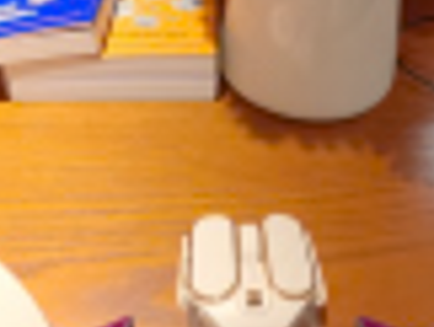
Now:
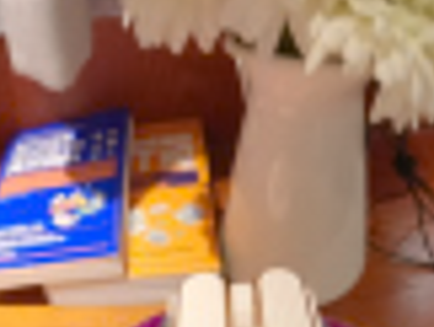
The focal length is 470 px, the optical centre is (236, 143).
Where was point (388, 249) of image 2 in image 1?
[421, 76]
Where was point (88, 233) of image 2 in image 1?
[63, 6]
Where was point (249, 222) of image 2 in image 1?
out of view
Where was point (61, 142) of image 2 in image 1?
out of view
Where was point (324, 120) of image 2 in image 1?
out of view
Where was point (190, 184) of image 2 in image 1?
out of view
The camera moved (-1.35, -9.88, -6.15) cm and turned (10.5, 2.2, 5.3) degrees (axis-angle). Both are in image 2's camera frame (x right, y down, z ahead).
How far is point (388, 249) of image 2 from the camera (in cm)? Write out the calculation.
Same point in image 1: (421, 76)
Lens distortion: too large to triangulate
Depth ~ 42.2 cm
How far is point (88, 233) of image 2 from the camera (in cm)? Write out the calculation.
Same point in image 1: (63, 6)
Lens distortion: too large to triangulate
Depth ~ 35.9 cm
